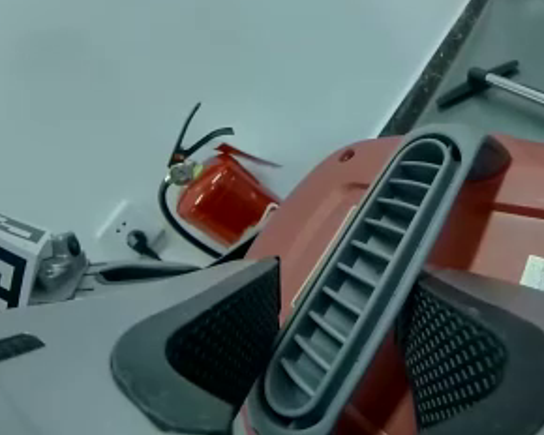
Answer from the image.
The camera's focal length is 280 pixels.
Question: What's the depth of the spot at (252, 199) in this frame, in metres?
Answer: Approximately 0.468 metres.

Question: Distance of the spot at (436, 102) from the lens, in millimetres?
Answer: Approximately 693 millimetres.

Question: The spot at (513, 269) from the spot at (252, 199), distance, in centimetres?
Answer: Approximately 40.4 centimetres.

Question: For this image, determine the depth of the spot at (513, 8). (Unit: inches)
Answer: Approximately 24.0 inches.

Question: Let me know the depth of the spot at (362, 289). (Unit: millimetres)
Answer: Approximately 101 millimetres.

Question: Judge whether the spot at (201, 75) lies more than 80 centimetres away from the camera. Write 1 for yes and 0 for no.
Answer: 0

